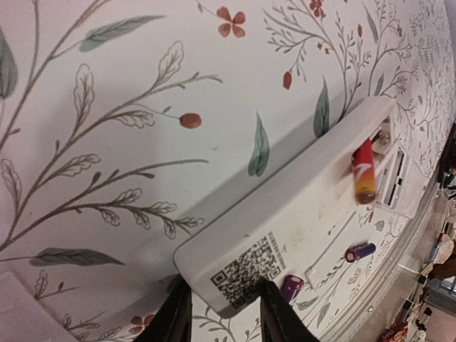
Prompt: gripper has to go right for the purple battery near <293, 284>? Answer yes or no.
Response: Yes.

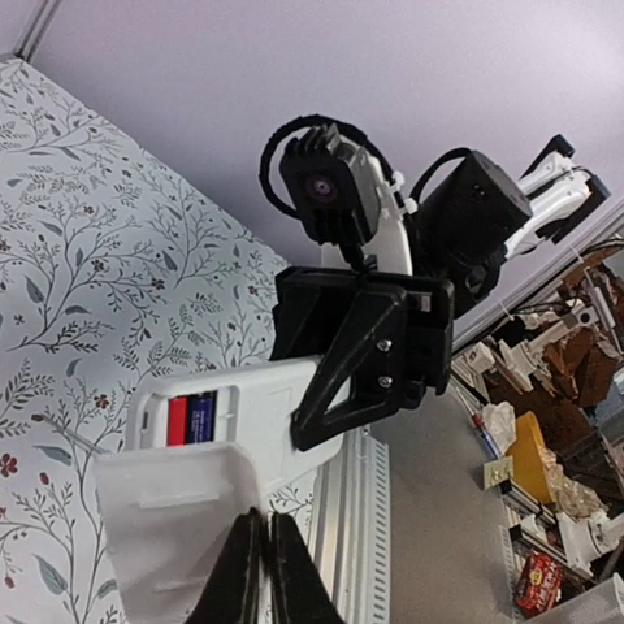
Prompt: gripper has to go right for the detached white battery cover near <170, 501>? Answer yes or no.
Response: No.

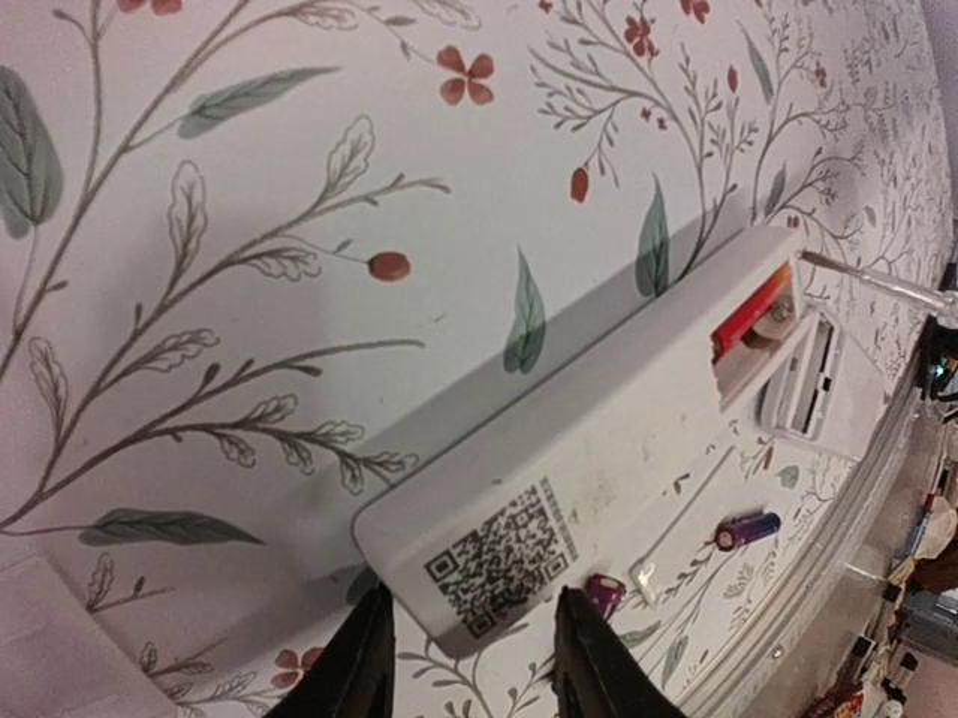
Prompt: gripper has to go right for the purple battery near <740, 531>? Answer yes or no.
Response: Yes.

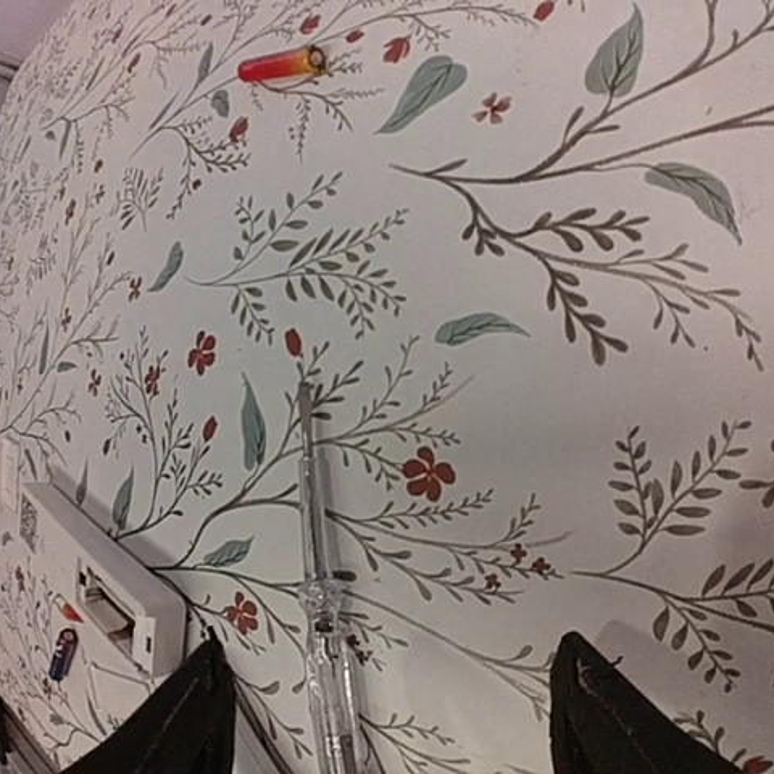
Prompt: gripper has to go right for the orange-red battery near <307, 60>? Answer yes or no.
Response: No.

